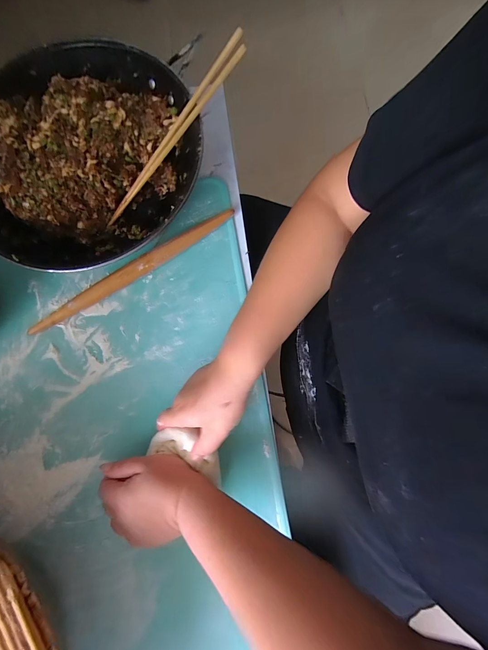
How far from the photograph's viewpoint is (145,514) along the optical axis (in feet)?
0.89

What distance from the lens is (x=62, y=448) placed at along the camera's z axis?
1.090ft

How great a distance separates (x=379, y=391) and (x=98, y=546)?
365 millimetres

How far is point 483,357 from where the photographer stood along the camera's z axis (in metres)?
0.14

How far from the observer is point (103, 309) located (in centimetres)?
37.6

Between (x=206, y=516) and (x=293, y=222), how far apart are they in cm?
29.7

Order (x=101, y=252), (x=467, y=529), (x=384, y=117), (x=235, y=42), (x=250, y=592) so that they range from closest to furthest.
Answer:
1. (x=467, y=529)
2. (x=250, y=592)
3. (x=384, y=117)
4. (x=235, y=42)
5. (x=101, y=252)

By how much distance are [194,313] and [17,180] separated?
0.29m

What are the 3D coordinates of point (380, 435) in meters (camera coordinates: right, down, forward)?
(0.081, 0.067, 0.176)

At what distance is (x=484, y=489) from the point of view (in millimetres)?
129

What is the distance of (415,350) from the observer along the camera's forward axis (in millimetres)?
161

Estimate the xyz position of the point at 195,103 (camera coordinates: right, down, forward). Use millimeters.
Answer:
(-61, -269, 331)

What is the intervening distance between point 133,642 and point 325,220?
0.50 meters

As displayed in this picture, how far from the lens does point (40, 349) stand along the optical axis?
358 millimetres

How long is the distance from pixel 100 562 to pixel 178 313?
12.27 inches

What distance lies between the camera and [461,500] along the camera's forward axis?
135 millimetres

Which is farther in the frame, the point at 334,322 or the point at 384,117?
the point at 384,117

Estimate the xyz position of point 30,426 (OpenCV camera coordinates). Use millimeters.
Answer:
(-275, 129, 332)

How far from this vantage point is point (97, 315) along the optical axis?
1.226 ft

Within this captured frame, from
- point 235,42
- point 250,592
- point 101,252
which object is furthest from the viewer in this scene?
point 101,252

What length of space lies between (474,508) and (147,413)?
31.6 cm

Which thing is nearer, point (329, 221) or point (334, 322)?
point (334, 322)

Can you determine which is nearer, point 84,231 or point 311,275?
point 311,275
